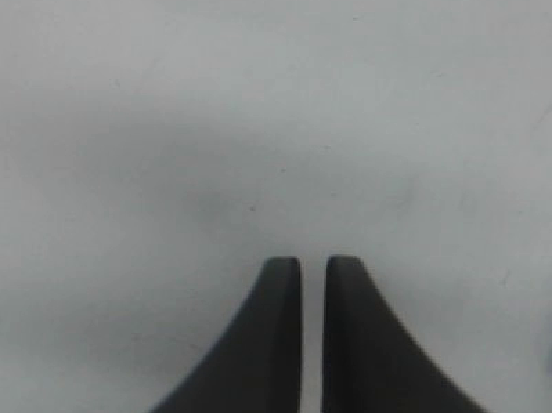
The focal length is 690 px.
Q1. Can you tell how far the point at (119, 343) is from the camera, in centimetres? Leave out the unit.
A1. 27.2

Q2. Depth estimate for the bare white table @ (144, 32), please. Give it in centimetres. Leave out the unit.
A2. 23.2

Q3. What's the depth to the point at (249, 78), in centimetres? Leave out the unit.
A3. 24.4

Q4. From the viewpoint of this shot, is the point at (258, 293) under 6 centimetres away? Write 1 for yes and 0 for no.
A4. 0

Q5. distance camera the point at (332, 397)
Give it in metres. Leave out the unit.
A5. 0.108

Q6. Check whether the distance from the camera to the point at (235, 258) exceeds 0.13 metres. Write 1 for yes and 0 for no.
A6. 1

